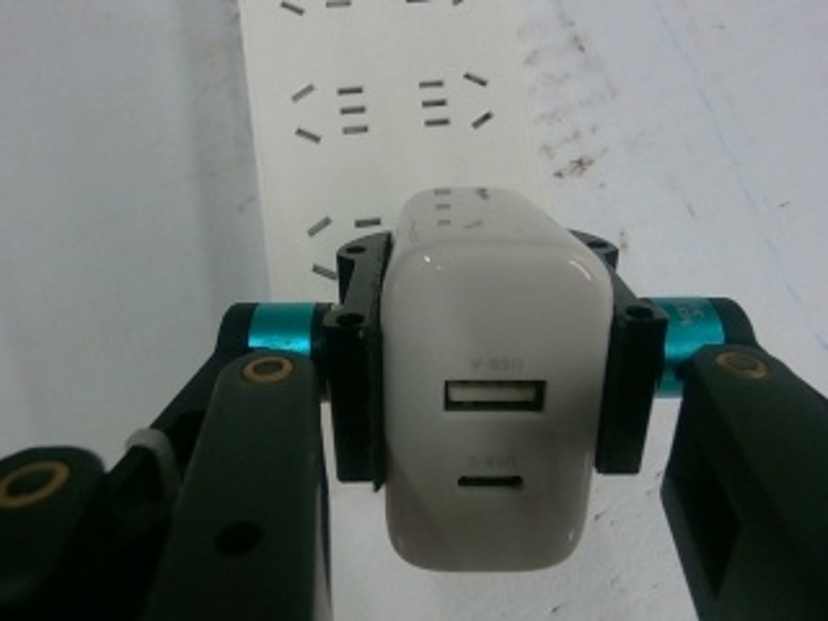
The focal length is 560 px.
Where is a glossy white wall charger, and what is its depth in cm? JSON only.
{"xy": [498, 296], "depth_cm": 8.2}
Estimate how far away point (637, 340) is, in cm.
8.5
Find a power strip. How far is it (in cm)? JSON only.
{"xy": [386, 86], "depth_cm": 17.2}
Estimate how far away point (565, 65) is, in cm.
21.3
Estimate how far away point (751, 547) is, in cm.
5.8
